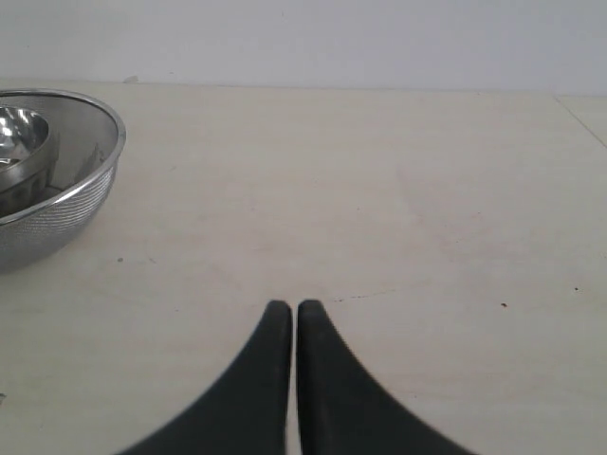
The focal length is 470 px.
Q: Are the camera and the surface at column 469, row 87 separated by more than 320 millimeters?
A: Yes
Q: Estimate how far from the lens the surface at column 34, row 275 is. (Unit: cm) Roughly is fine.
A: ~34 centimeters
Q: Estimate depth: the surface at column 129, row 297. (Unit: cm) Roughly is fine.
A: ~32 centimeters
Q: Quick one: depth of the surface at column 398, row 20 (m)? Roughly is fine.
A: ~0.58 meters
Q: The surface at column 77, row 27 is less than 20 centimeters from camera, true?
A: No
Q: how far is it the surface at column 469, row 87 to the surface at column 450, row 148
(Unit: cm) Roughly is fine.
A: ~17 centimeters
